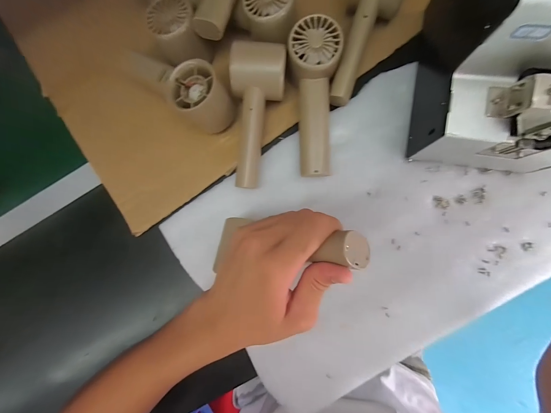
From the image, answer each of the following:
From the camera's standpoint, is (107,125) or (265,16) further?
(107,125)

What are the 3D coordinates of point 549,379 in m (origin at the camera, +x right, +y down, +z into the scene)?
(0.245, 0.154, 0.219)

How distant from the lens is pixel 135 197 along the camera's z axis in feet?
1.02

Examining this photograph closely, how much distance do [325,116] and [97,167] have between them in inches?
11.36

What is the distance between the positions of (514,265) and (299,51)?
0.32 meters

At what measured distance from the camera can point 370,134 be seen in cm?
28.2

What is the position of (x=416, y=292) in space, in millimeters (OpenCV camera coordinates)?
(152, 93, 265)

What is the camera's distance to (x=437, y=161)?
10.74 inches

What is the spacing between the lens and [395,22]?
292 millimetres

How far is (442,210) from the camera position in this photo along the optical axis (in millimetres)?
271

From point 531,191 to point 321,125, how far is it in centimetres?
23.5

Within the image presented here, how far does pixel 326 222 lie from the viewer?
0.17 meters

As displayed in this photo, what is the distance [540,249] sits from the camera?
0.26m

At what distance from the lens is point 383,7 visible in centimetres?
26.0

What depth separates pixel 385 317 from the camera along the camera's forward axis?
0.27 meters

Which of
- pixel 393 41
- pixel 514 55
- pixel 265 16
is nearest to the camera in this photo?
pixel 514 55

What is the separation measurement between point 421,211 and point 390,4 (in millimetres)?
222

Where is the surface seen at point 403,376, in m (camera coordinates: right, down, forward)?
(0.193, 0.256, 0.369)

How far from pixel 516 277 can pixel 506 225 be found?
5.6 centimetres

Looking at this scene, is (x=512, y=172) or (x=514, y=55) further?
(x=512, y=172)

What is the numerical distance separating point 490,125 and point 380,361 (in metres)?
0.25

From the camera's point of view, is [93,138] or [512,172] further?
[93,138]

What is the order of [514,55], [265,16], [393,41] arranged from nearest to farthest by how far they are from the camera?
1. [514,55]
2. [265,16]
3. [393,41]
